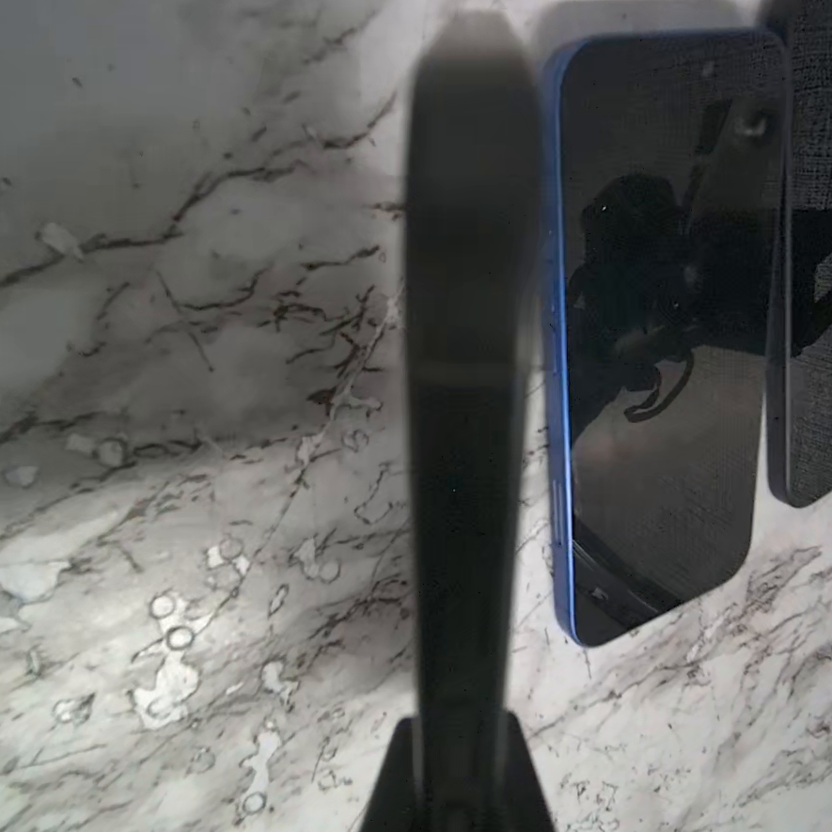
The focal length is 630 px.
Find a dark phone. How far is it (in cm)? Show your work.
Location: (665, 121)
Edges: (663, 612), (666, 35)
Apparent size = sqrt((666 - 663)^2 + (612 - 35)^2) = 577 px
Real size ≈ 14.4 cm
Distance = focal length * real size / apparent size = 630 * 14.4 / 577 = 15.7 cm
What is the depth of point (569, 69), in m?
0.131
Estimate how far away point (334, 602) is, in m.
0.146
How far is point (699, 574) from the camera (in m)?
0.192
